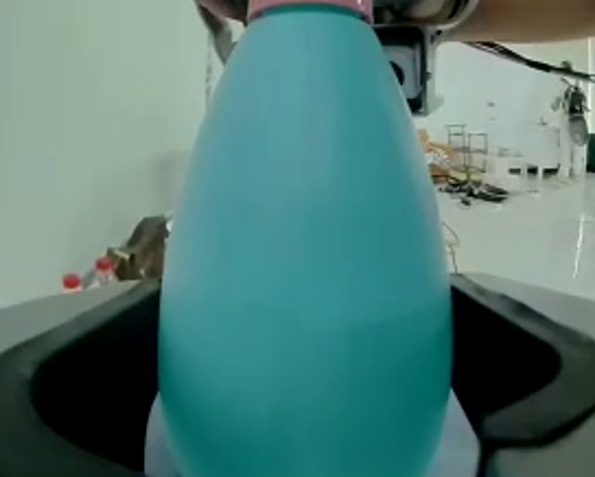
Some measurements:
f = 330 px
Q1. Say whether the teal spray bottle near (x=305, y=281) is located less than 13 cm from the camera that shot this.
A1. yep

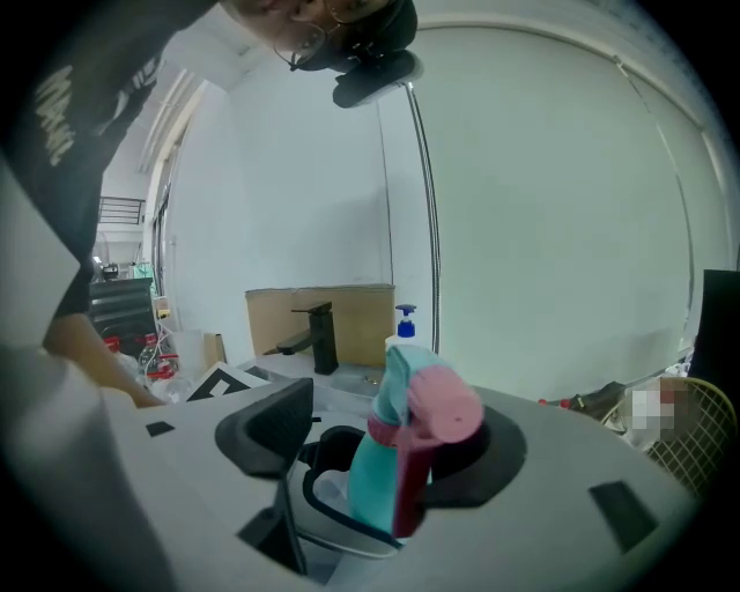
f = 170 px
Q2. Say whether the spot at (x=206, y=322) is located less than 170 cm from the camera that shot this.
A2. yep

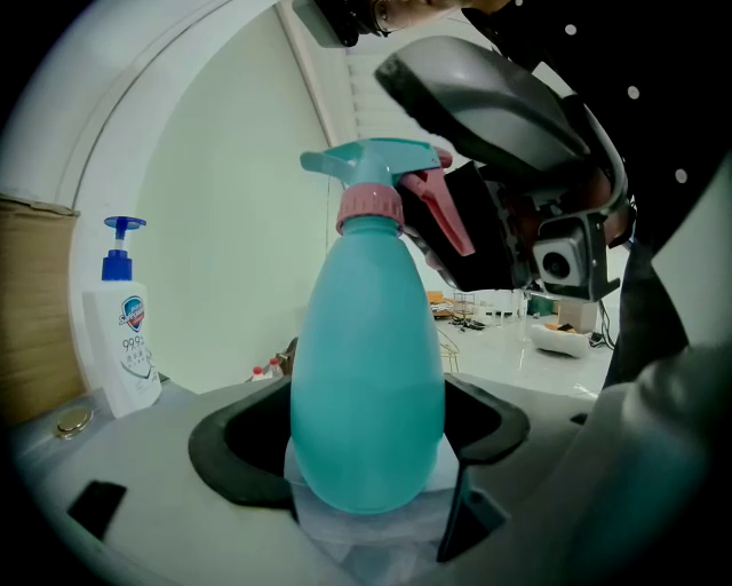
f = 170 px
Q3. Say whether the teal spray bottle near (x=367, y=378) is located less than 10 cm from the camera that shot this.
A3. yep

